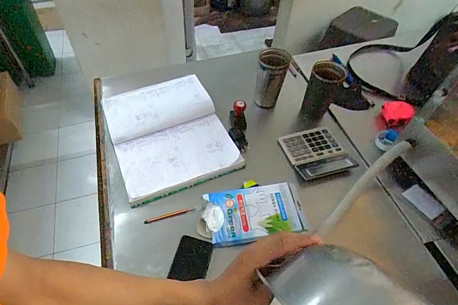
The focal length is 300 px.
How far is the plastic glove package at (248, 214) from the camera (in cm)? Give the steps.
Edge pixels: (211, 234), (305, 218)
Actual span across the line of sight ~ 21.3 cm
Span in the image = sqrt((305 - 211)**2 + (234 - 218)**2) = 95 px
Depth = focal length * actual span / span in the image = 300 * 21.3 / 95 = 67.3 cm
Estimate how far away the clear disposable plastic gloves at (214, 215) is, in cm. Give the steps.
Edge pixels: (212, 202), (212, 233)
Actual span across the line of sight ~ 7.0 cm
Span in the image = 233 - 202 = 31 px
Depth = focal length * actual span / span in the image = 300 * 7.0 / 31 = 67.7 cm
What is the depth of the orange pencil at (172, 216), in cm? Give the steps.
Edge pixels: (143, 223), (195, 208)
Actual span across the line of sight ~ 12.9 cm
Span in the image = sqrt((195 - 143)**2 + (223 - 208)**2) = 54 px
Depth = focal length * actual span / span in the image = 300 * 12.9 / 54 = 71.7 cm
